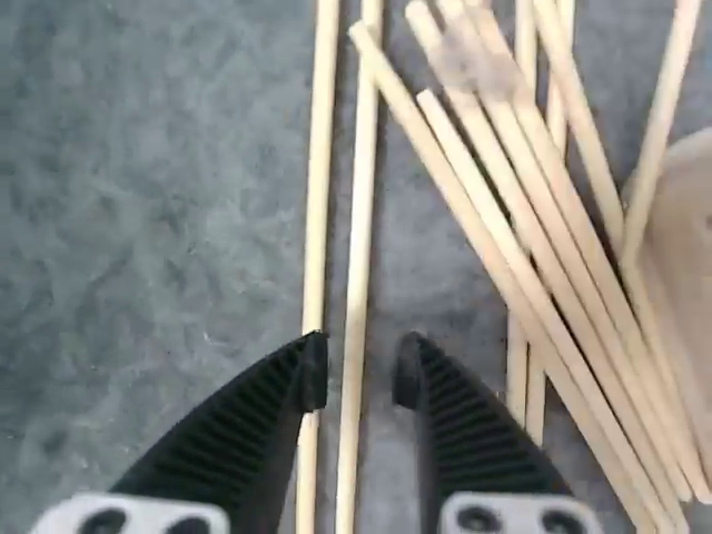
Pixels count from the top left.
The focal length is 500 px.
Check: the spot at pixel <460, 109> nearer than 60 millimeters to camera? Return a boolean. False
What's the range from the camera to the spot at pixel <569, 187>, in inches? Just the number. 5.5
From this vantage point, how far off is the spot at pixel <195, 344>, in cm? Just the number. 14.6
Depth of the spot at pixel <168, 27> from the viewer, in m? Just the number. 0.132
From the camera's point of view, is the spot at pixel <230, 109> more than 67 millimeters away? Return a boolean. True
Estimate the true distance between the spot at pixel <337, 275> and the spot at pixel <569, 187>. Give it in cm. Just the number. 7.0
